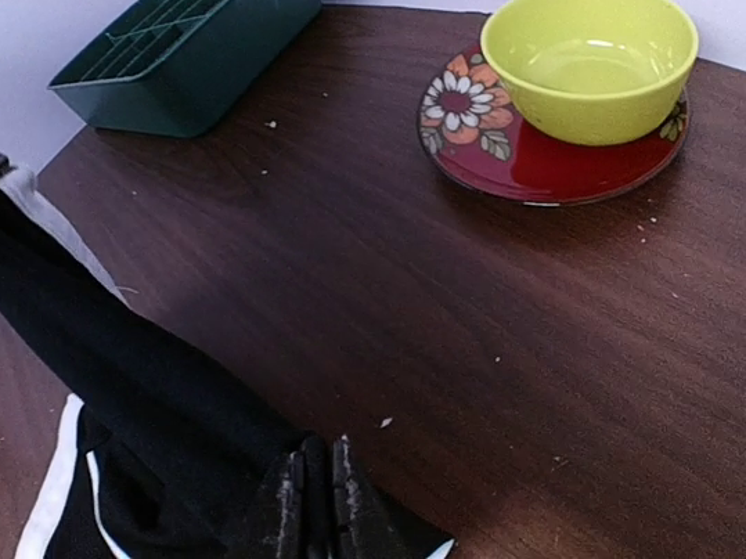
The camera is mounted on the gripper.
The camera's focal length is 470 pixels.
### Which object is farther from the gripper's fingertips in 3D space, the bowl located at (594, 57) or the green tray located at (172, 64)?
the green tray

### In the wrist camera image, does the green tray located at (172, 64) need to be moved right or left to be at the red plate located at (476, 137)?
right

